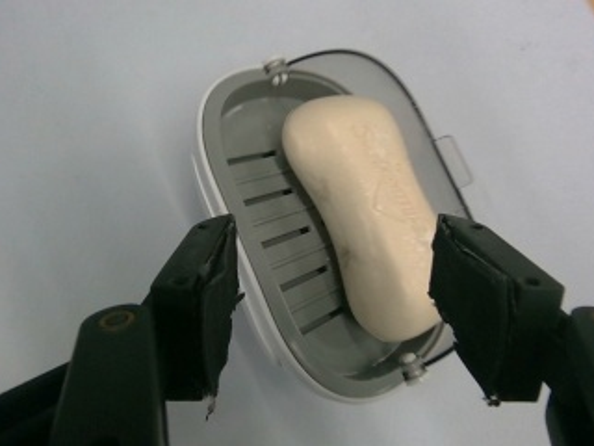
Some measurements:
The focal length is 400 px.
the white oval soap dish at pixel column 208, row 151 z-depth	15.1 centimetres.
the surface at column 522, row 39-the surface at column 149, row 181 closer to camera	The surface at column 149, row 181.
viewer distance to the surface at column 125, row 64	19.5 centimetres.
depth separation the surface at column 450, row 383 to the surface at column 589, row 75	3.5 centimetres.
